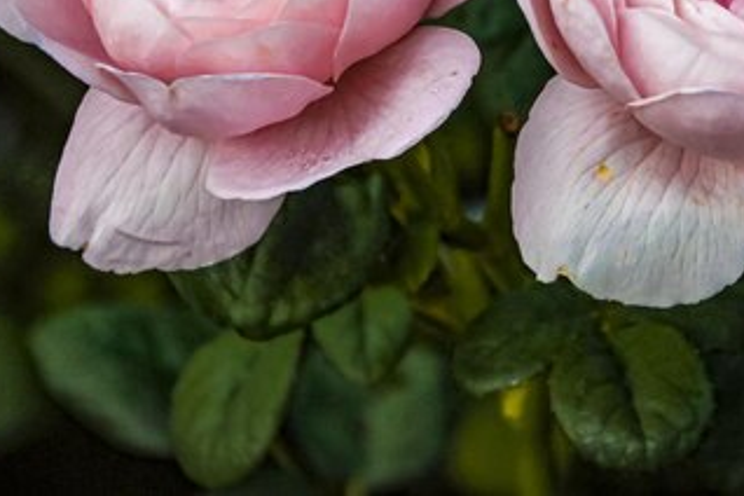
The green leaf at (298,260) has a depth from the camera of 52.8 cm.
